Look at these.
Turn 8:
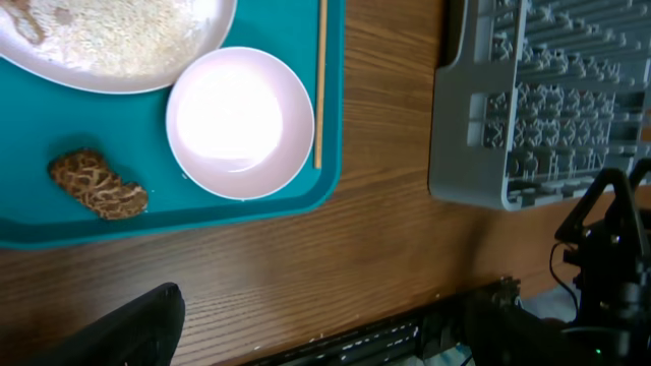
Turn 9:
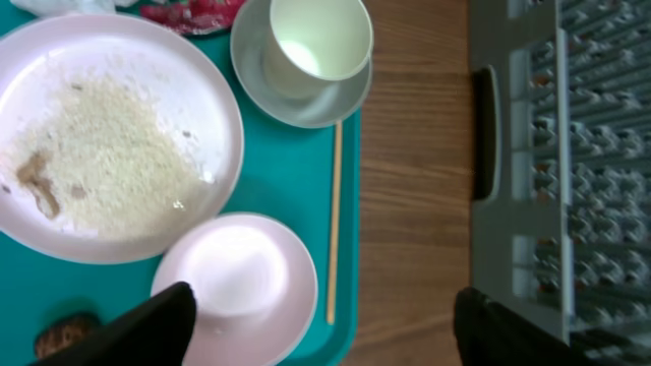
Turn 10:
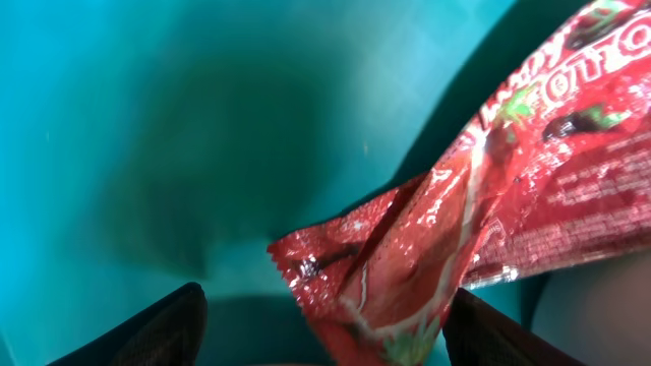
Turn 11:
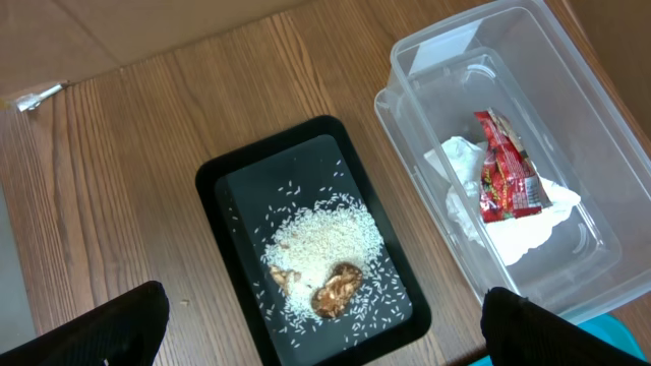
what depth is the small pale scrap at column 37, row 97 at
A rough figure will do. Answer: ~43cm.
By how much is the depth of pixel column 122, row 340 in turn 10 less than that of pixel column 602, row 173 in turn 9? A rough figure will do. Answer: 35cm.
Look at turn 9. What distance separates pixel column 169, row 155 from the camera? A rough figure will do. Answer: ~27cm.
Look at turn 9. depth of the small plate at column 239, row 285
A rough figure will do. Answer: ~27cm.
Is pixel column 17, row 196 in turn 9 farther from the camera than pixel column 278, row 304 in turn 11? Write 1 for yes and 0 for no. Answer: 0
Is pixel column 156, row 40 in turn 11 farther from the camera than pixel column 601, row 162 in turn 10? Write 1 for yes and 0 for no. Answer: 1
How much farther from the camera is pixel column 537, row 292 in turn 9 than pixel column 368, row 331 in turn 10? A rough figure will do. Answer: 21cm.
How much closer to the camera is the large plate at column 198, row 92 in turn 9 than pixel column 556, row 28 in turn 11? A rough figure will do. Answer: 9cm.
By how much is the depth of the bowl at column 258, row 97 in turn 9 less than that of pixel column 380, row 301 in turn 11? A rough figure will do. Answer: 13cm.
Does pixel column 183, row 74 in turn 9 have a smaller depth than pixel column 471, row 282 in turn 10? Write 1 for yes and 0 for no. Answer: 0
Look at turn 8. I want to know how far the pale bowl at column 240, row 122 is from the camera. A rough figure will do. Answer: ~29cm.
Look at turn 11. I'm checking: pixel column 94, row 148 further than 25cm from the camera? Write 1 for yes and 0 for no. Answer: 1
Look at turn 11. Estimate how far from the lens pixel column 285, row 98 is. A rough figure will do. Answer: ~44cm.
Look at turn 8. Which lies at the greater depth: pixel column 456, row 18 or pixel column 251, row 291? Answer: Pixel column 456, row 18.
